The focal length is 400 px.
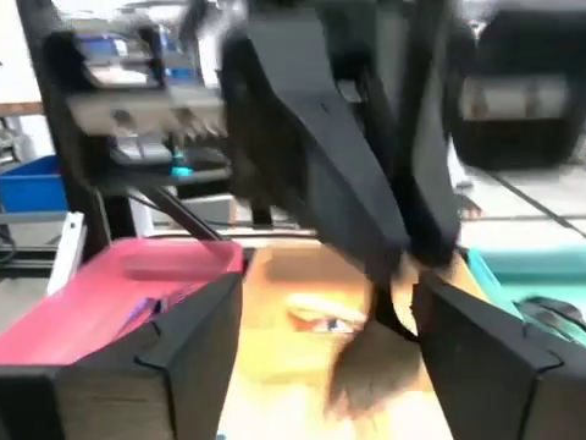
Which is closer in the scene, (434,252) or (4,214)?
(434,252)

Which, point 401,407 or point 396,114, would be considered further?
point 401,407

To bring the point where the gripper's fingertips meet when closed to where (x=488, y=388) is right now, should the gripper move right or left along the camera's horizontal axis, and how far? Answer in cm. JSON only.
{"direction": "right", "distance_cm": 2.5}

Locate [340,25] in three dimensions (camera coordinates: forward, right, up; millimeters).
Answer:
(129, 15, 63)

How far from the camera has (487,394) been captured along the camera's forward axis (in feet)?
0.231

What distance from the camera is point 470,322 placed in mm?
75

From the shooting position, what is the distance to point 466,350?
0.077 m

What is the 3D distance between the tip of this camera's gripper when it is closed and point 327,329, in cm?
35.2

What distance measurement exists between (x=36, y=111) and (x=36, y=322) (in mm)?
1777

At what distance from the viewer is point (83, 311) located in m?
0.476

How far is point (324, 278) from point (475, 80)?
43.0 centimetres

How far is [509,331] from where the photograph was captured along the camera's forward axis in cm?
7.0

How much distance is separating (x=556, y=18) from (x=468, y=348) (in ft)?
0.367

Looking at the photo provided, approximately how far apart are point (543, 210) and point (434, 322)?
3.556m

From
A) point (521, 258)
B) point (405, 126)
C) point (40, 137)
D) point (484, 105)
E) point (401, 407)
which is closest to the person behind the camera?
point (405, 126)

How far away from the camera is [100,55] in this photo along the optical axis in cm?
12.4

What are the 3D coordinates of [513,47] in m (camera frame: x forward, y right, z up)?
(0.133, 0.074, 0.058)

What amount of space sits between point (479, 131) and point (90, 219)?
53.8 centimetres

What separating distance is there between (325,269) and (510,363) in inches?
19.02

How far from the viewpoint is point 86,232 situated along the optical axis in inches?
21.91

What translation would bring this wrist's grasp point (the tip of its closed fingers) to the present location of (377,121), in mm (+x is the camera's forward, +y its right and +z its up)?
(5, 15, 48)

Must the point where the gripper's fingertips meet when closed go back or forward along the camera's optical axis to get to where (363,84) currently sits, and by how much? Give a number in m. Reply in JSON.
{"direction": "forward", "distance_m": 0.020}

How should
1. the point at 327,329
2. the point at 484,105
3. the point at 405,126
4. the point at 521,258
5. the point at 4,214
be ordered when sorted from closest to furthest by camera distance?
the point at 405,126
the point at 484,105
the point at 327,329
the point at 521,258
the point at 4,214

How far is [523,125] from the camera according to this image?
149mm

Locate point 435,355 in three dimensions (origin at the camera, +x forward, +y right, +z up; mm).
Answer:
(90, 33, -31)

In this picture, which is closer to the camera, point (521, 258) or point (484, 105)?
point (484, 105)

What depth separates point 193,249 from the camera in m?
0.551
